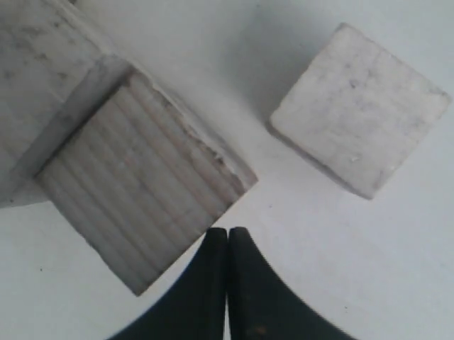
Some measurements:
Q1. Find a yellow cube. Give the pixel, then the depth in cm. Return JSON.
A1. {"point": null, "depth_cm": null}

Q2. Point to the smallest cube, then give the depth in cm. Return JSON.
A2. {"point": [360, 117], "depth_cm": 11}

